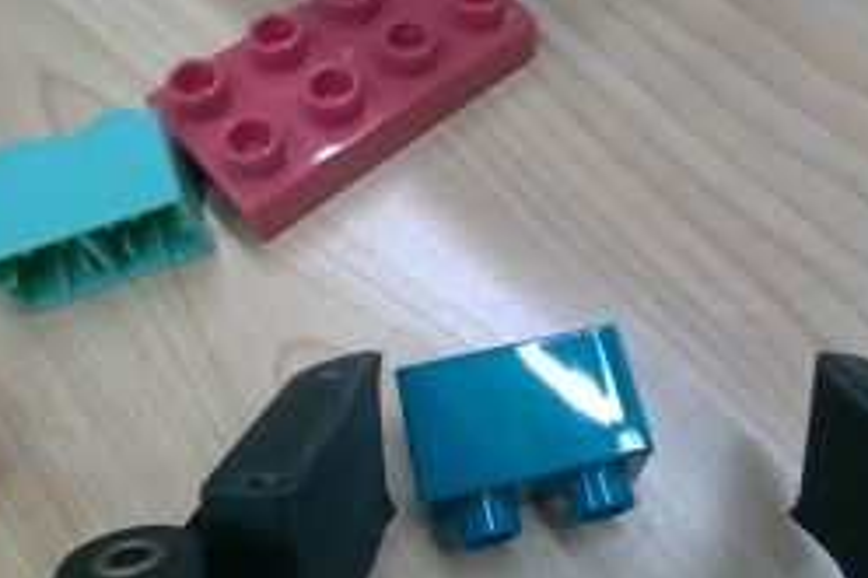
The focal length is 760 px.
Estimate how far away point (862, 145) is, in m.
0.140
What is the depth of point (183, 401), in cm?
11.8
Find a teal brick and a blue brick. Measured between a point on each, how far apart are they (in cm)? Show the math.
Teal brick: at (78, 201), depth ≈ 11.3 cm
Blue brick: at (526, 425), depth ≈ 10.0 cm
Gap in the image plane ≈ 7.5 cm
Depth gap = 11.3 − 10.0 = 1.3 cm
Distance = √(gap in the image plane² + depth gap²) = √(7.5² + 1.3²) = 7.6 cm
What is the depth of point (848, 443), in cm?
8.3
